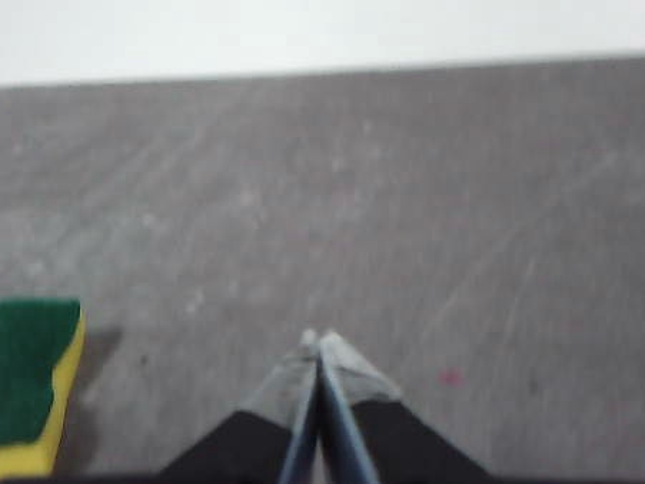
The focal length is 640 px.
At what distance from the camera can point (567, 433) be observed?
276 millimetres

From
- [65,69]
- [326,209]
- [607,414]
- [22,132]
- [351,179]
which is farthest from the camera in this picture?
[65,69]

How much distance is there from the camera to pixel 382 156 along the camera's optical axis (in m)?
0.538

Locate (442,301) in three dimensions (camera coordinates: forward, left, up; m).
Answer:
(0.361, -0.067, -0.033)

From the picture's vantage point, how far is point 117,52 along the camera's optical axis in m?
0.806

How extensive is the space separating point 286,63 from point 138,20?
18.9cm

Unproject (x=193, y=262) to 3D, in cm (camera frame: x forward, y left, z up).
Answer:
(42.4, 8.5, -1.4)

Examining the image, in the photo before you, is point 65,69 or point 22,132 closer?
point 22,132

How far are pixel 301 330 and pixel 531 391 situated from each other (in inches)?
4.81

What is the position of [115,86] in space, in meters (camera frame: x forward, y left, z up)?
(0.809, 0.261, 0.196)

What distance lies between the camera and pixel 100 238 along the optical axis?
1.530 feet

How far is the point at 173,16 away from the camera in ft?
2.526

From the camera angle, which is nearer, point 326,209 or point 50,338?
point 50,338

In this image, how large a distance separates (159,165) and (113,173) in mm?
40

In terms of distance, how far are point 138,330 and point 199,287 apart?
1.89 inches

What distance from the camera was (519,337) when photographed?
0.330 meters

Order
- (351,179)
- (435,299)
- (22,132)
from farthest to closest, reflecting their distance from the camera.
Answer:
(22,132) > (351,179) > (435,299)

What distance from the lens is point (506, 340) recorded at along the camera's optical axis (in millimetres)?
329

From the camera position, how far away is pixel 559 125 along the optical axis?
0.552 meters

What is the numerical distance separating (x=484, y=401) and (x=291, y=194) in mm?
248

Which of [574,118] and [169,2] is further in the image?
[169,2]

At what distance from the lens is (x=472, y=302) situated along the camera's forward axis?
14.07 inches

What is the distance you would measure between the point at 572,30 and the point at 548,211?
0.363 m
